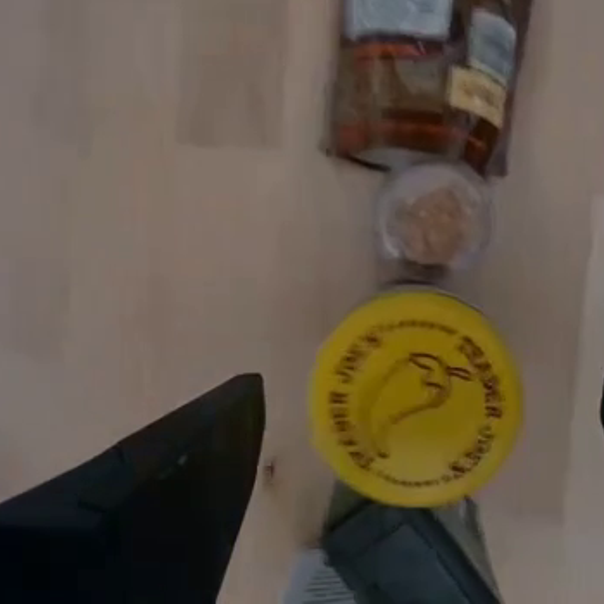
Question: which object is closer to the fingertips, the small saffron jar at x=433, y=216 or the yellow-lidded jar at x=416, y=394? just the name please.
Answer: yellow-lidded jar

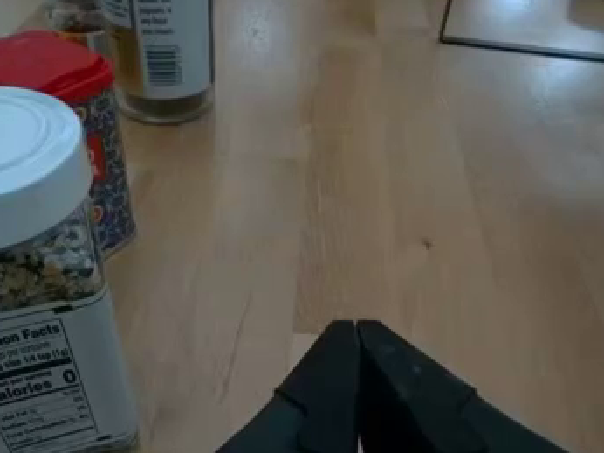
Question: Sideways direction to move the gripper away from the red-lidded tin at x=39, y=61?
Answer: right

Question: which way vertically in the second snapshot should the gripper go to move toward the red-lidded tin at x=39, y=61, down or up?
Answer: up

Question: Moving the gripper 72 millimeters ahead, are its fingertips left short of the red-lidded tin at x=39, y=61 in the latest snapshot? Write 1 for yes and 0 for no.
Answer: 1

